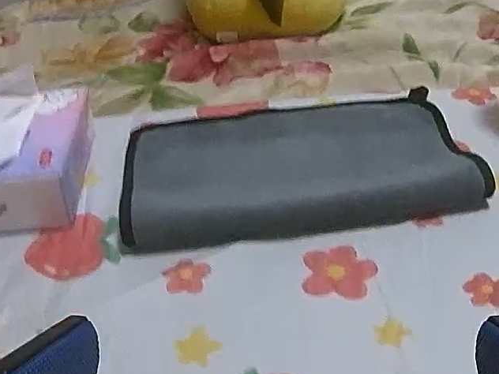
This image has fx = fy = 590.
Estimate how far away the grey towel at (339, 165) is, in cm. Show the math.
Actual size ≈ 30.7 cm
Edge pixels: (120, 194), (461, 149)
Apparent size = sqrt((461 - 120)^2 + (194 - 149)^2) = 344 px
Distance from the camera = focal length * actual size / apparent size = 590 * 30.7 / 344 = 52.7 cm
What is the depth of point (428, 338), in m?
0.368
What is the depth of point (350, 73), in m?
0.731
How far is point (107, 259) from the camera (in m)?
0.432
